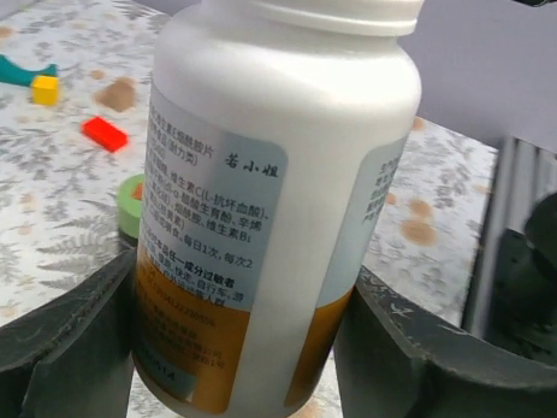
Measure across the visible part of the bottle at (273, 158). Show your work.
True size ≈ 4.4 cm
Opposite edges: (148, 139), (392, 177)
Size in the image = √((392 - 148)² + (177 - 139)²) = 247 px
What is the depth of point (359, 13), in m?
0.07
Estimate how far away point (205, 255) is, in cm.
9.4
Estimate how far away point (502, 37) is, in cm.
67.4
